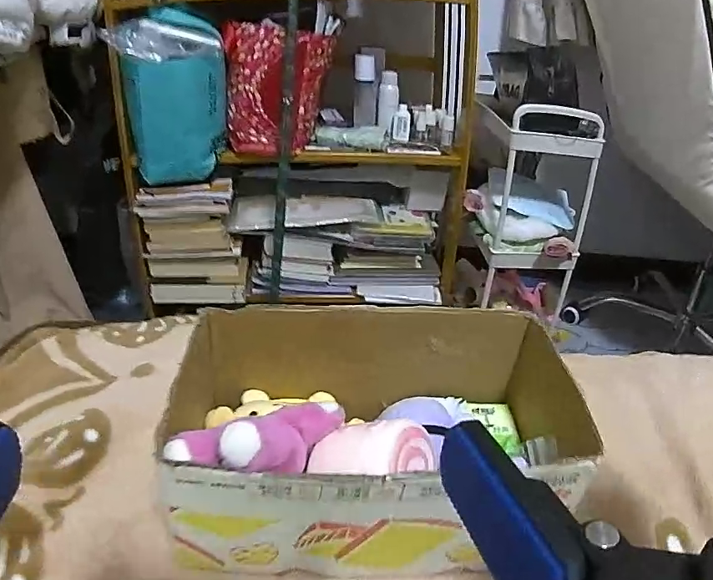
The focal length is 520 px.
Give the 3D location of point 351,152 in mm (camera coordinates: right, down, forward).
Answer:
(-5, -268, 993)

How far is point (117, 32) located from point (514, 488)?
3.059ft

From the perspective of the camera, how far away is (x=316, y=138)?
1.006 metres

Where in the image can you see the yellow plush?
(269, 402)

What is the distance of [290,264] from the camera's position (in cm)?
110.4

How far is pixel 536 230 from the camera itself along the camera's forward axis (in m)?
0.953

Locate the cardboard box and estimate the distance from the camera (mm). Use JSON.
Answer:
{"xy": [373, 523], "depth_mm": 257}

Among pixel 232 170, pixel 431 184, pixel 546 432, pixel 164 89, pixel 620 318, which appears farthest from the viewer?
pixel 620 318

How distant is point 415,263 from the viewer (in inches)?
45.72

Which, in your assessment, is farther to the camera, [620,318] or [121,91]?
[620,318]

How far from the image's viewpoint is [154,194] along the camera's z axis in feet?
3.088

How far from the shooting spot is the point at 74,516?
0.300 m

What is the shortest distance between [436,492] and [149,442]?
9.40 inches

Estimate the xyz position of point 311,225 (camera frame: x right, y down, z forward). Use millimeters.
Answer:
(-92, -134, 1065)

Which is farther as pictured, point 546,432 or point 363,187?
point 363,187

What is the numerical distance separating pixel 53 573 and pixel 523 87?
959mm

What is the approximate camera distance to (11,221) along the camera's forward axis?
0.832 metres

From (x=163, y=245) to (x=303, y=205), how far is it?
12.06 inches

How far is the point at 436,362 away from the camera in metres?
0.380
